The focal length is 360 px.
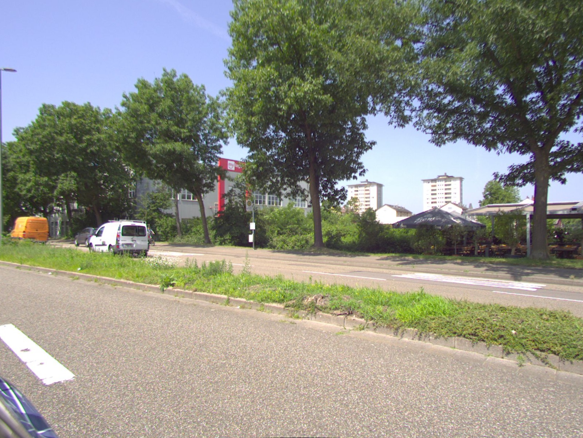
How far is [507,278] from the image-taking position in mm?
11556

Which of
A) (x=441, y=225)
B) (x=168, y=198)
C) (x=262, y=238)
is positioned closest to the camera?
(x=441, y=225)

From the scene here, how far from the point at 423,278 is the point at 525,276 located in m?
3.21

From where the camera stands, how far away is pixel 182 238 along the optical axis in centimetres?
4544

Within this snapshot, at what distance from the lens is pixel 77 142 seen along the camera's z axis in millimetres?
44424

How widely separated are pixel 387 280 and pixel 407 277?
47.6 inches

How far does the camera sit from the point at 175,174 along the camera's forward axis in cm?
3055

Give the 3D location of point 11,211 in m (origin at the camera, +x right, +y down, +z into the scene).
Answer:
(-50.71, -1.32, 67.77)

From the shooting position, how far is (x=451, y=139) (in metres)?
18.8

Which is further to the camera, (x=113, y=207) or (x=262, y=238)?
(x=113, y=207)

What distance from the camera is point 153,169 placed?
31.2 m

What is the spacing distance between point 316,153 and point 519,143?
1020 cm

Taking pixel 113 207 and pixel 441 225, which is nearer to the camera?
pixel 441 225

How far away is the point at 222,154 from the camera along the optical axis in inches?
1214

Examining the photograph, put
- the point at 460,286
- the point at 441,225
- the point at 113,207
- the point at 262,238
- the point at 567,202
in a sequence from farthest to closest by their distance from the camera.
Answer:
the point at 113,207 → the point at 262,238 → the point at 567,202 → the point at 441,225 → the point at 460,286

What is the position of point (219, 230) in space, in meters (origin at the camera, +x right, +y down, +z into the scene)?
(-6.58, 1.06, 33.49)

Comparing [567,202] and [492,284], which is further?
[567,202]

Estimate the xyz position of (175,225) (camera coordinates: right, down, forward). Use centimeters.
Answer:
(-1521, 83, 4822)

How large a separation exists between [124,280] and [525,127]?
1735 centimetres

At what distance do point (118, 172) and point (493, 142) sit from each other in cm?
4556

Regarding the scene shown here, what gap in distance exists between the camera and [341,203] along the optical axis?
24920 mm

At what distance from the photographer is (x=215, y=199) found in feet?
216

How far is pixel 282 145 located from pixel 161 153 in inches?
342
